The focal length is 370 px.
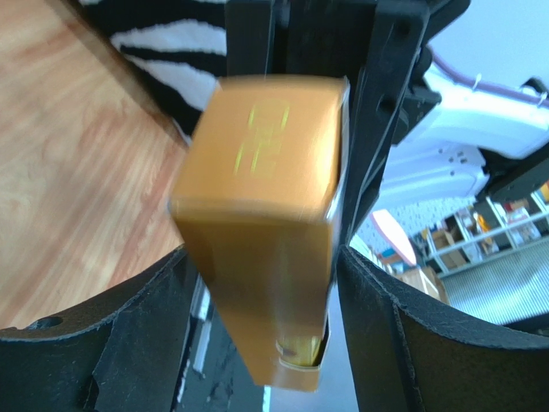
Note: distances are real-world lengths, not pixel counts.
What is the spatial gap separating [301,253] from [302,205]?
0.02m

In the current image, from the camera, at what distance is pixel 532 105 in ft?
1.23

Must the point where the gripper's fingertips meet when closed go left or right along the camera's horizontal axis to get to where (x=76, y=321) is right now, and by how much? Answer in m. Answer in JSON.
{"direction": "left", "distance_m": 0.036}

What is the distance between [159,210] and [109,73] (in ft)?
0.63

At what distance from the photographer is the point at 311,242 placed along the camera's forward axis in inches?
3.43

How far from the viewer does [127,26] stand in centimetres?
45.1

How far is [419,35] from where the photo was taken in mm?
158

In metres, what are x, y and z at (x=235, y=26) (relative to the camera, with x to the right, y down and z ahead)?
(-0.017, -0.080, 0.166)

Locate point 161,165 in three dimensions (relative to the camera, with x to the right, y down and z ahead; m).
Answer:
(-0.145, -0.052, 0.473)

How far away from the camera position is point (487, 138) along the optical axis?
1.230ft

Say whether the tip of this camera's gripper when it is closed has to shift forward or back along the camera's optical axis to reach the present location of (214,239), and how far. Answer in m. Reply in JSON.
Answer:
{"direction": "back", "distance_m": 0.058}

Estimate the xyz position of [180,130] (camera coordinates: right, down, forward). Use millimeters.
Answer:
(-135, -109, 531)

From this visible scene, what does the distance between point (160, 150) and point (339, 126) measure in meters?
0.43

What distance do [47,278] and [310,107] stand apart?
0.953 feet

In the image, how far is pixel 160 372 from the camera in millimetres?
99

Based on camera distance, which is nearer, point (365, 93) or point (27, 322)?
point (365, 93)

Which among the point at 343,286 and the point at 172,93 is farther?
the point at 172,93

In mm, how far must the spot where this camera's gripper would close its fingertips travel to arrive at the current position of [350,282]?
37

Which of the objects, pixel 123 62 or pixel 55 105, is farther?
pixel 123 62

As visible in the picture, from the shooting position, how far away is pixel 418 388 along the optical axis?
7.2 cm

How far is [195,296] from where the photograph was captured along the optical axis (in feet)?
1.38

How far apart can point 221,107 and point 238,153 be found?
0.054ft

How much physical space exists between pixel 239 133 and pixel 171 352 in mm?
68

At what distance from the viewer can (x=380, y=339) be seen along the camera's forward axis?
94 millimetres

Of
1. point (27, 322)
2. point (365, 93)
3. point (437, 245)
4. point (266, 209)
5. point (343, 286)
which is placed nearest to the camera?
point (266, 209)

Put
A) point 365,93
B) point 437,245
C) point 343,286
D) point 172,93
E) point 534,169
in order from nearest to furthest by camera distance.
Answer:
point 343,286 < point 365,93 < point 534,169 < point 172,93 < point 437,245

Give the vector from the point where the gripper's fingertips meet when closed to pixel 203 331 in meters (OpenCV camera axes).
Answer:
(-0.075, 0.117, 0.254)
